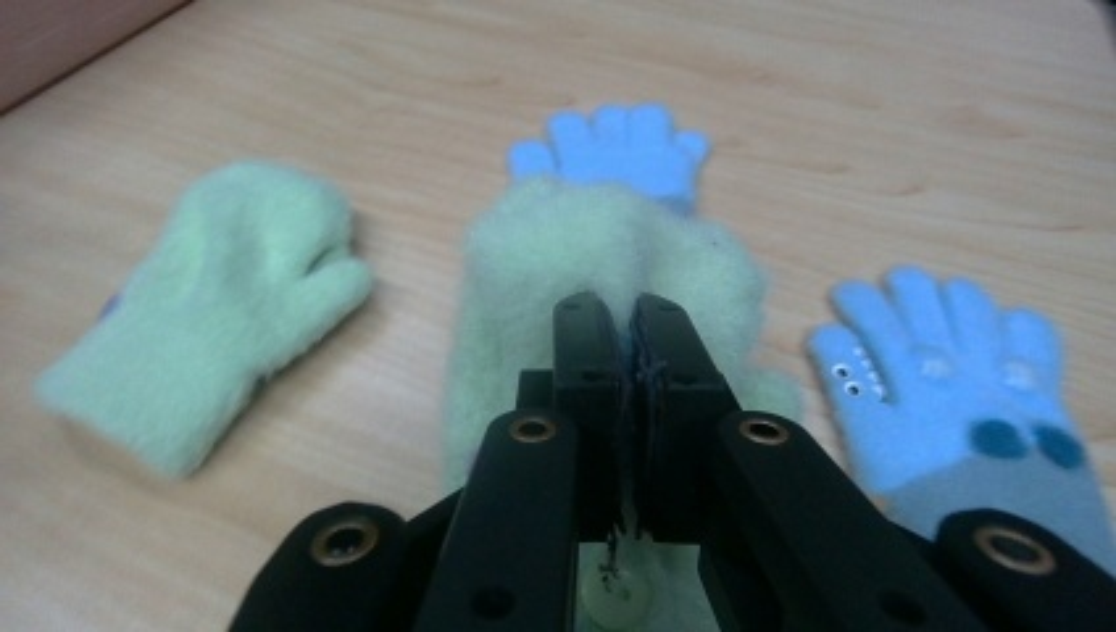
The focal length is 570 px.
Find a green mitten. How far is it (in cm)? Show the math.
Location: (248, 280)
Edges: (92, 428), (332, 188)
Size in the image = √((332 − 92)² + (428 − 188)²) = 339 px
True size ≈ 10.5 cm
Depth = focal length × true size / size in the image = 570 × 10.5 / 339 = 17.7 cm
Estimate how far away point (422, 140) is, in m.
0.264
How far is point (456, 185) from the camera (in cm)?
24.6
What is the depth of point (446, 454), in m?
0.173
